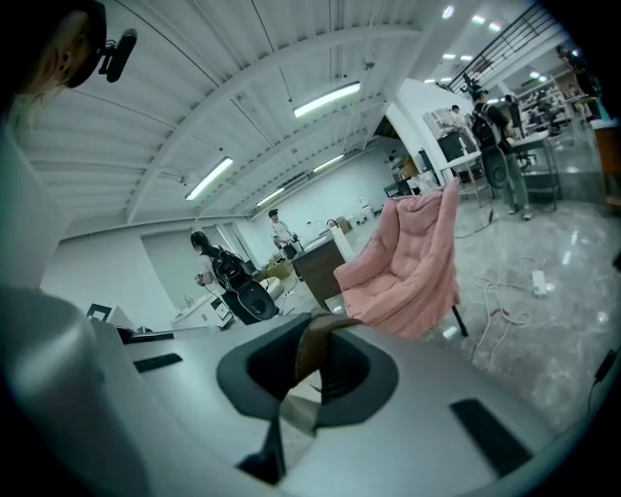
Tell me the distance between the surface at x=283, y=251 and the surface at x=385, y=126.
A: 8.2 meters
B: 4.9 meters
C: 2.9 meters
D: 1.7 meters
B
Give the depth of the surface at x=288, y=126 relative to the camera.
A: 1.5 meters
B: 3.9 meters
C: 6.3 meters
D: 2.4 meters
D
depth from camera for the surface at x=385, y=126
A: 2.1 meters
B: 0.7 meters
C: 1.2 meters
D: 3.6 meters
D
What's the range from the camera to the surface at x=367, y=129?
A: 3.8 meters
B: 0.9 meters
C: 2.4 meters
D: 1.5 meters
A
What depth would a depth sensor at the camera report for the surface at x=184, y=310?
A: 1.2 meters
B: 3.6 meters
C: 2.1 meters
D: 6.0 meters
C
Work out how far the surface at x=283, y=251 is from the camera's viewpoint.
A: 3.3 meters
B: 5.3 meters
A
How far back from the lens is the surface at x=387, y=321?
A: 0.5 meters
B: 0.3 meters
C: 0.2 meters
A
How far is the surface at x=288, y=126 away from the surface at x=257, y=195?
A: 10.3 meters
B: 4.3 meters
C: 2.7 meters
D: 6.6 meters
C
